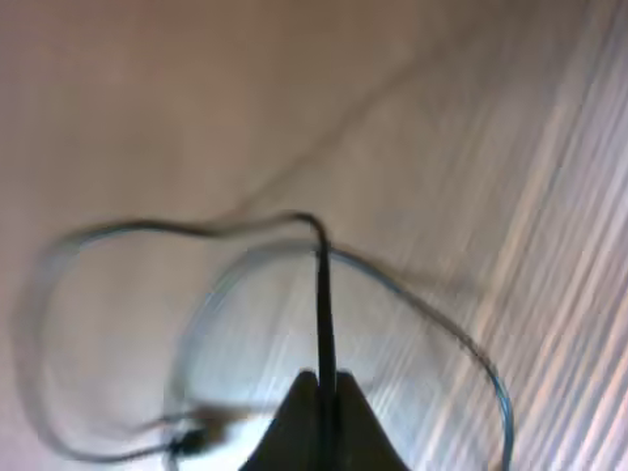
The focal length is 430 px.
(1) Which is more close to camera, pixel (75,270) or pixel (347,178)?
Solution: pixel (347,178)
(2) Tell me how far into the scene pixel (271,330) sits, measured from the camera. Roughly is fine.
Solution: 20 cm
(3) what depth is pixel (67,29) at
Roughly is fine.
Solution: 21 cm
